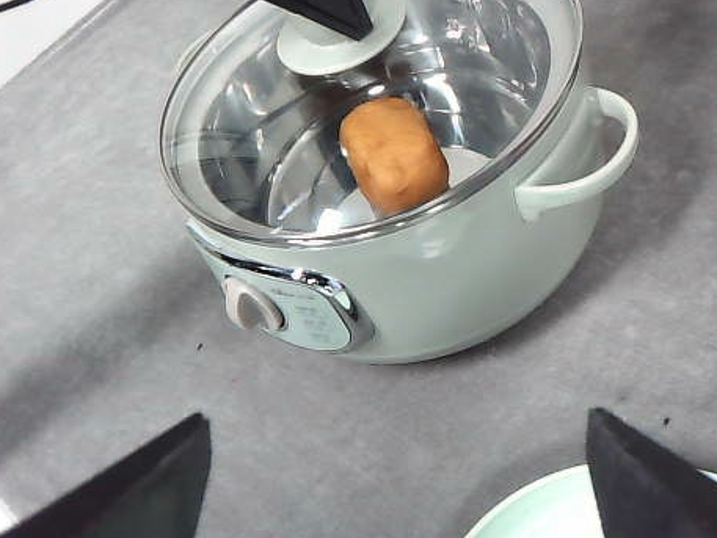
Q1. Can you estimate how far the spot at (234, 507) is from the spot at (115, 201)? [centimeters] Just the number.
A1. 31.4

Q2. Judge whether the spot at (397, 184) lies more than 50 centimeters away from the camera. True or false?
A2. False

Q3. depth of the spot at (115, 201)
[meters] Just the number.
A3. 0.619

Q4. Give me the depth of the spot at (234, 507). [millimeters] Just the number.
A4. 414

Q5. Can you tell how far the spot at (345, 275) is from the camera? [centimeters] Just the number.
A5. 33.7

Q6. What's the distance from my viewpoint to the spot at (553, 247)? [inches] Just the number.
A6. 14.3

